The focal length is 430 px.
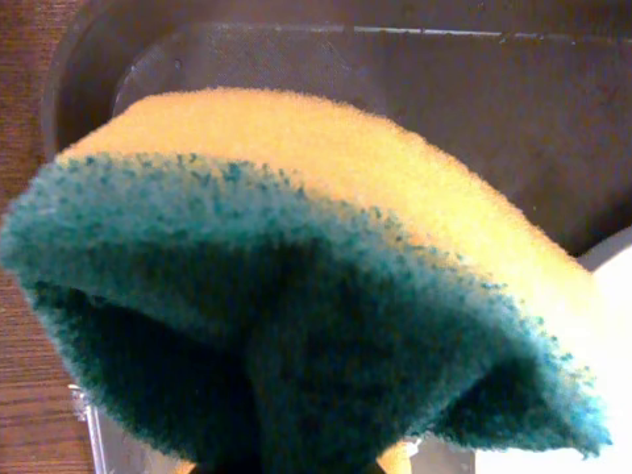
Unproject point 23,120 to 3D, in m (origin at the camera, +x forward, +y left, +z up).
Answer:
(0.129, 0.092, 0.037)

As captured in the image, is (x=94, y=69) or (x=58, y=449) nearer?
(x=94, y=69)

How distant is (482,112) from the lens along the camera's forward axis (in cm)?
14.1

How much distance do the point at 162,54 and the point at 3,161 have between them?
63mm

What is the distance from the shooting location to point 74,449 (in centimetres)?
17.0

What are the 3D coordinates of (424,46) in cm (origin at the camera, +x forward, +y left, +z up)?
(13.3, -3.3, 5.8)

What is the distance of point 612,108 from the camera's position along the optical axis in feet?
0.474

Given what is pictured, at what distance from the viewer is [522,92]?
5.51 inches

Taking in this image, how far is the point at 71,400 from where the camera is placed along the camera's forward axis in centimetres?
16.2

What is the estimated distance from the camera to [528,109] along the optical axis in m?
0.142

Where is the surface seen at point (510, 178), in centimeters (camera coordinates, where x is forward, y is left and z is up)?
(14.9, -6.6, 2.0)

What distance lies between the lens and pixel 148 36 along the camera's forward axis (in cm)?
12.4

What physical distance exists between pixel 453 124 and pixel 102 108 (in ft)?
0.367

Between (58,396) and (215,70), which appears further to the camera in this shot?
(58,396)

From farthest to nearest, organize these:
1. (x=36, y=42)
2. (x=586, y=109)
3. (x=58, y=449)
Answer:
(x=58, y=449) → (x=586, y=109) → (x=36, y=42)

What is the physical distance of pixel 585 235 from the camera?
6.23 inches

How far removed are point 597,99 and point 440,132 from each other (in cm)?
5.2

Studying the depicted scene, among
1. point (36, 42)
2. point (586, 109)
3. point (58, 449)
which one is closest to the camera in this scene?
point (36, 42)

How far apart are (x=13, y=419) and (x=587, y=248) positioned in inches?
9.04

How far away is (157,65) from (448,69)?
9.0 centimetres

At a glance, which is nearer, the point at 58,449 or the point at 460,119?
the point at 460,119

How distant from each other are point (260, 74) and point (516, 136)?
86mm

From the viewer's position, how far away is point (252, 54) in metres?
0.128
